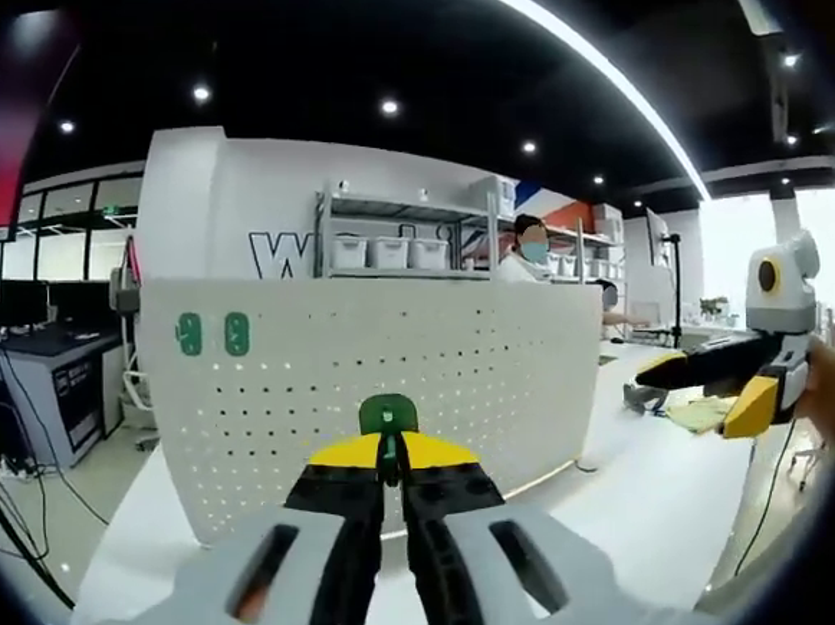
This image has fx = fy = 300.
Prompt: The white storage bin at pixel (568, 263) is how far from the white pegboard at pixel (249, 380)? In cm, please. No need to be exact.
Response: Roughly 366 cm in a straight line.

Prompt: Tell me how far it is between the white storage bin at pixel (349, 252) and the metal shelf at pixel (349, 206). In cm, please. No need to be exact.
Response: Somewhere around 45 cm.

